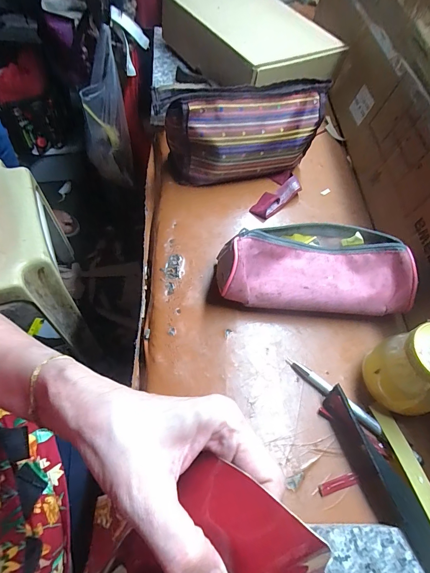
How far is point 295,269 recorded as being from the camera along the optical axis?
36.1 cm

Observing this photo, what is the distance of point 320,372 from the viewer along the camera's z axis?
34.4 cm

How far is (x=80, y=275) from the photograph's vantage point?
3.517 feet

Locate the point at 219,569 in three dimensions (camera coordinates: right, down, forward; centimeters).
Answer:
(0.2, 12.0, 13.8)

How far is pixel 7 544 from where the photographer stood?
259 mm

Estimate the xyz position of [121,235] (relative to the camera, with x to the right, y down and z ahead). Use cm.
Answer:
(-33.6, -18.4, 117.2)

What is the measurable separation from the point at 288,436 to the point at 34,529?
257 millimetres

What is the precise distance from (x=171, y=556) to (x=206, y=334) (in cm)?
23.1

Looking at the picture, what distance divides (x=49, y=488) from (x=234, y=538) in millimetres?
311

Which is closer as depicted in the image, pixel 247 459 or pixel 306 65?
pixel 247 459

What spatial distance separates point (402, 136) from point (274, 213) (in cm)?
19.1

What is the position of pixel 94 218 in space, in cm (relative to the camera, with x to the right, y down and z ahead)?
(-44.7, -25.3, 121.2)

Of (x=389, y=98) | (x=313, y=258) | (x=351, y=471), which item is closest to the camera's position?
(x=351, y=471)

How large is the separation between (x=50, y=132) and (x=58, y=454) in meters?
1.085

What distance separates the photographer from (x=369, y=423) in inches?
12.34

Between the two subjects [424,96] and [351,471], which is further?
[424,96]

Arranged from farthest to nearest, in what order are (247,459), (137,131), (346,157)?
1. (137,131)
2. (346,157)
3. (247,459)

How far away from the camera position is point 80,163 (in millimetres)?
1224

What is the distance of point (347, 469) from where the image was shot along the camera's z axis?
0.971 feet

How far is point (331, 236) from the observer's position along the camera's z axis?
39.1 centimetres

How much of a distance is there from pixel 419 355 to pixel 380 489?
124 millimetres

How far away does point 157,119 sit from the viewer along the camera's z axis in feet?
1.694

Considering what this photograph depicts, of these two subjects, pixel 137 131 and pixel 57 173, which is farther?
pixel 57 173
